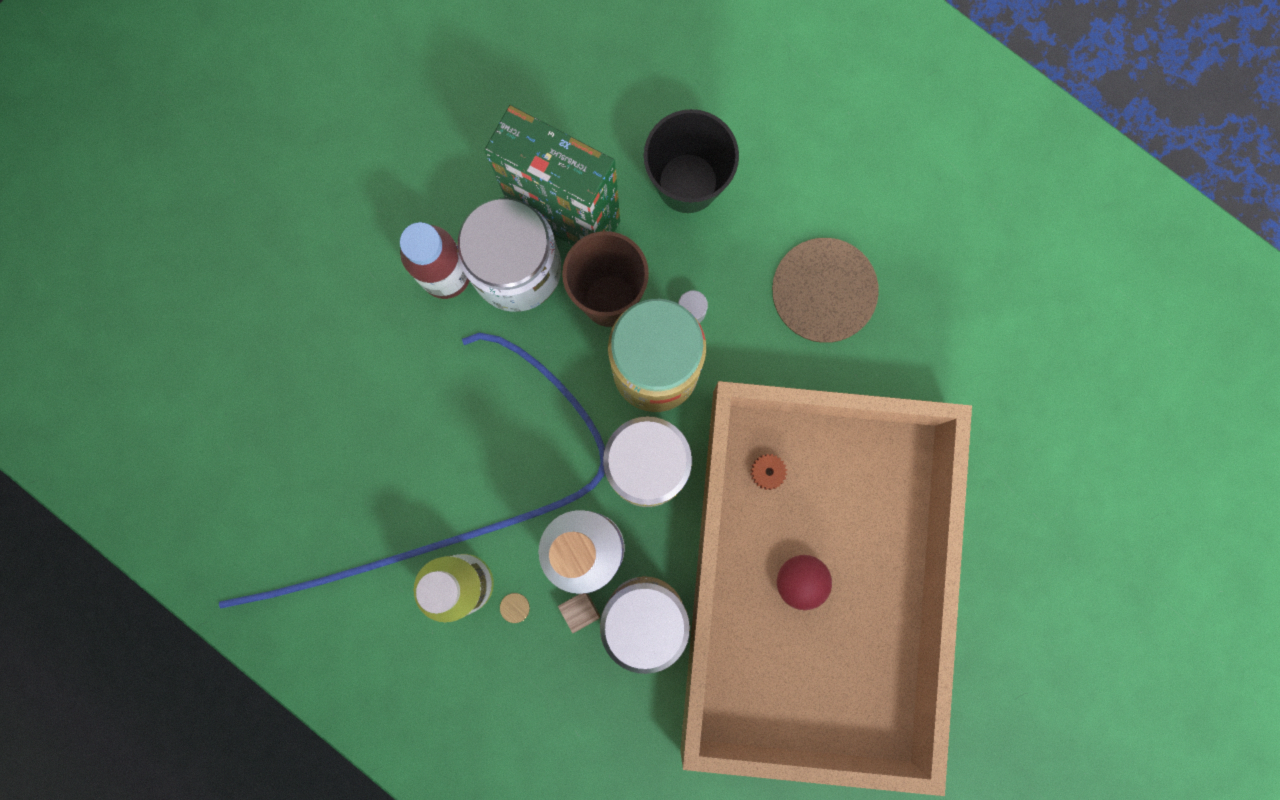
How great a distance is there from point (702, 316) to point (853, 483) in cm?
18.9

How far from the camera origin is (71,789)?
92.1 cm

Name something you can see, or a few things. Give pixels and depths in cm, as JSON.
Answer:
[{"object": "cylinder", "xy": [694, 304], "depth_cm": 101.3}]

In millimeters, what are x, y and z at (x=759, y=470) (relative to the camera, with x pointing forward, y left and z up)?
(1010, -99, -58)

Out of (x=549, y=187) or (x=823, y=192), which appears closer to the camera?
(x=549, y=187)

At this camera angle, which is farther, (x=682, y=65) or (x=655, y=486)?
(x=682, y=65)

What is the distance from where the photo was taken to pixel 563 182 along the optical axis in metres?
0.87

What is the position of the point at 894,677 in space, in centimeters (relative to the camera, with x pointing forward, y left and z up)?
(100.8, -21.0, -22.9)

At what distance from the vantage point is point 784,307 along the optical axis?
3.409 feet

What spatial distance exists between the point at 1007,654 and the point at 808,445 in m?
0.24

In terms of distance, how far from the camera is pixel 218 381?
1039mm

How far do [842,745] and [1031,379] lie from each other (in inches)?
13.61

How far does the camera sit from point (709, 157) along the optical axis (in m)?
1.04

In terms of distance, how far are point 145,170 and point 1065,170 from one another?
797mm

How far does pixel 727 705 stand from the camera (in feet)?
3.30

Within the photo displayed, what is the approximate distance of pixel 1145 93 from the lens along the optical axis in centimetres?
186.2

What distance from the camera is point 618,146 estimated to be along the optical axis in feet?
3.47

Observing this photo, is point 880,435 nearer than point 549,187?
No
